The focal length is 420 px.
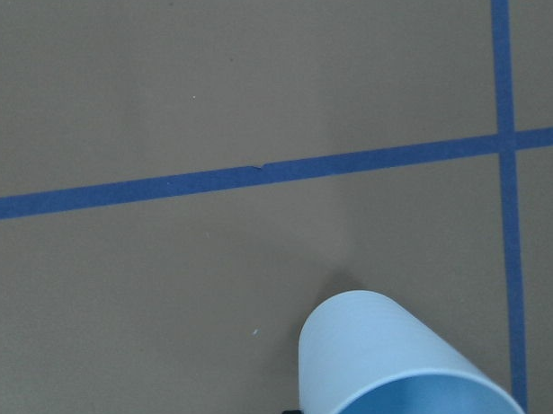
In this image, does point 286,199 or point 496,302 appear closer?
point 286,199

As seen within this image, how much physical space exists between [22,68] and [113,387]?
15.5 cm

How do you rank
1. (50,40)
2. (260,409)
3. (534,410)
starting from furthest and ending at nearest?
(534,410) > (260,409) > (50,40)

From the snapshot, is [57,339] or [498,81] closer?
[57,339]

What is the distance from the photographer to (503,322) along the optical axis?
234mm

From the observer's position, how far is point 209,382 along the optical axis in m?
0.211

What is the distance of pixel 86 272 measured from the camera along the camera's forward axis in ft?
0.647

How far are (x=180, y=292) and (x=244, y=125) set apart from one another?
0.087 meters

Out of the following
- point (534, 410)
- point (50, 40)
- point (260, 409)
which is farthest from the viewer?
point (534, 410)

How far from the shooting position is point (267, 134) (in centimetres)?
20.4

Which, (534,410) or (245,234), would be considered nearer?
(245,234)

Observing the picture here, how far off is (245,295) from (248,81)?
0.105 metres

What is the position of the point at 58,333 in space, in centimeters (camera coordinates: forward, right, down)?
(19.8, -10.4, 6.1)

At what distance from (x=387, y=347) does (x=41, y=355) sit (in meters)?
0.161

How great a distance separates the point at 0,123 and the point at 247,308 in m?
0.142

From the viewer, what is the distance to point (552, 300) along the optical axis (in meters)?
0.239

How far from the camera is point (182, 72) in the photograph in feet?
0.640

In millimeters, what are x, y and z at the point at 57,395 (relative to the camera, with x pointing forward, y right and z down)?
(201, -106, 92)

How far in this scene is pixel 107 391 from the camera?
204 millimetres

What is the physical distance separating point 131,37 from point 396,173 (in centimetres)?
14.3

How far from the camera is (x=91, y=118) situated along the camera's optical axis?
19.1 centimetres

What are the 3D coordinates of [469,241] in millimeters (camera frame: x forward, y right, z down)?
(226, 105, 19)

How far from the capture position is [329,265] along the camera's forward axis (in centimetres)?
21.5
